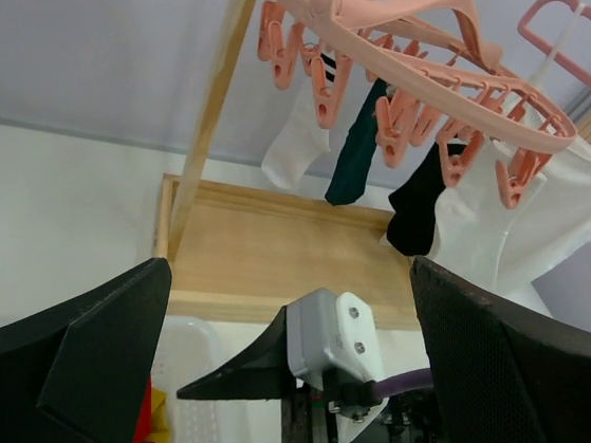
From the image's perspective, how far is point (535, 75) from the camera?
1.959 ft

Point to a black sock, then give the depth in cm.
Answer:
[421,208], 69.2 cm

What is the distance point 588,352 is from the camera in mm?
68

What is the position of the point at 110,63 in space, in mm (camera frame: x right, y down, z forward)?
(-308, -262, 668)

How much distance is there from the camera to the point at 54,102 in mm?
697

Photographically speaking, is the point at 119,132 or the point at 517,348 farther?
the point at 119,132

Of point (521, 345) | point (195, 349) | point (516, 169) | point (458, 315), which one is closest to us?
point (521, 345)

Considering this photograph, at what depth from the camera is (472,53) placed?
1.583ft

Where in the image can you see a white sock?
(294, 140)

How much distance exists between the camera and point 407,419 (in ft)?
0.803

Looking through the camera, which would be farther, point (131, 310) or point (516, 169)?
point (516, 169)

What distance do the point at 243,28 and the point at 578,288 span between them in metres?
0.894

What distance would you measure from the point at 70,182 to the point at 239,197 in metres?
0.277

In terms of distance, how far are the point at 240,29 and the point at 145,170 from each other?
42.7 cm

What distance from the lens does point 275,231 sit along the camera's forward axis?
75.1cm

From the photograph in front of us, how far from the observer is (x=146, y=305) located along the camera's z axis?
0.127 metres

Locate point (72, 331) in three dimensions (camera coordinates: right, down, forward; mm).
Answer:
(-47, 23, 86)

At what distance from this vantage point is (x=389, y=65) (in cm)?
29.3

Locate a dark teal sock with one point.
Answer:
(354, 155)

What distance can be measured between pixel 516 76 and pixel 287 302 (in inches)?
16.53
